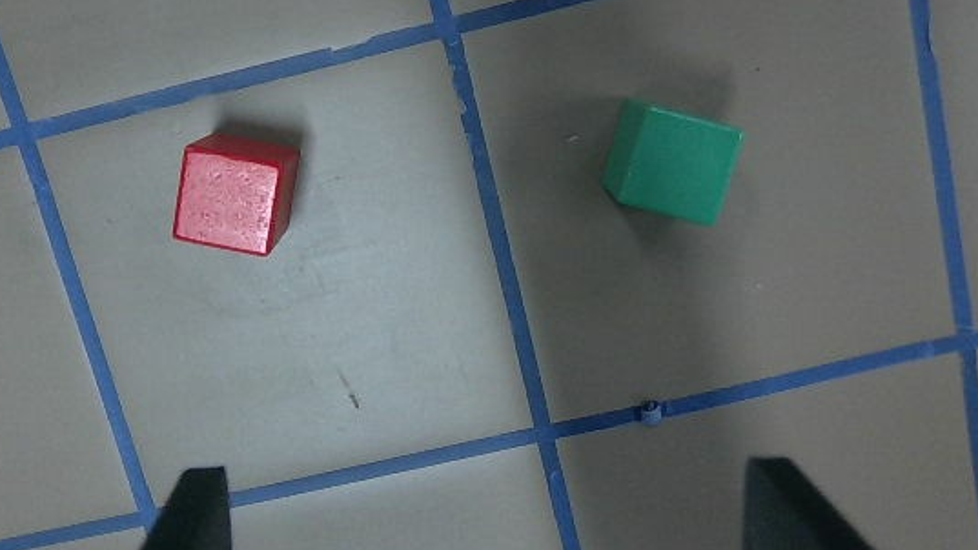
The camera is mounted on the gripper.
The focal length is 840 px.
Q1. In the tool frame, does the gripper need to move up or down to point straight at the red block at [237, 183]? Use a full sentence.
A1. In gripper coordinates, pointing straight at the red block at [237, 183] requires the gripper to move up.

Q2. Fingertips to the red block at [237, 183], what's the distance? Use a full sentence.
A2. The Euclidean distance from the gripper fingertips to the red block at [237, 183] is 10.8 in.

